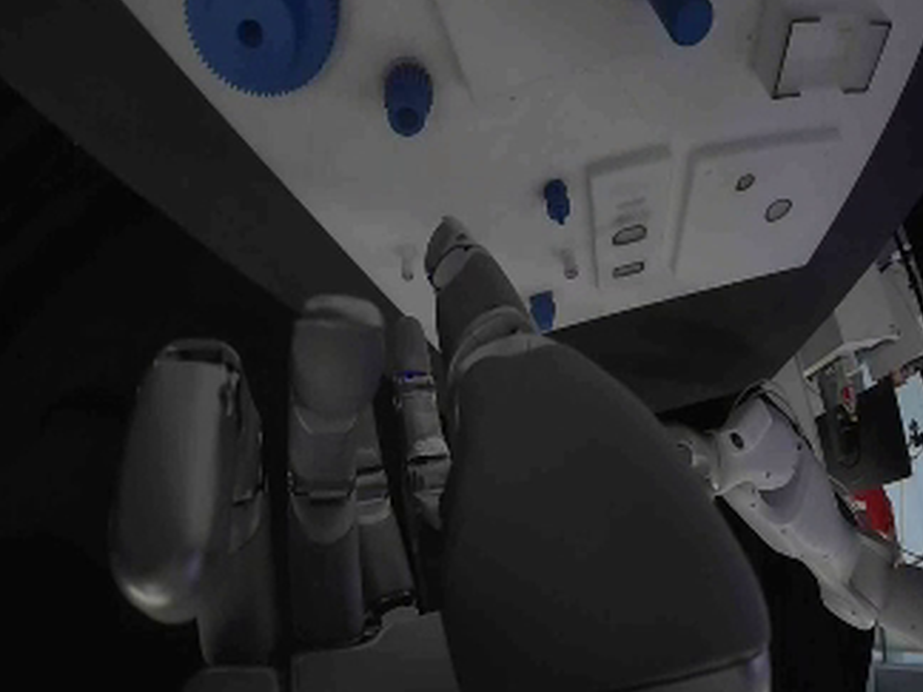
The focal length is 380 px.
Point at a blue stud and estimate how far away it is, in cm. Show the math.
Location: (408, 89)
Opposite edges: (408, 61), (408, 135)
Span in pixels = 135 - 61 = 74 px
Real span ~ 2.9 cm
Depth = focal length * real span / span in pixels = 380 * 2.9 / 74 = 14.9 cm
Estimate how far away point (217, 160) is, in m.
0.168
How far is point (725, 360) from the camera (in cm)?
49.7
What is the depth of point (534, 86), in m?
0.160
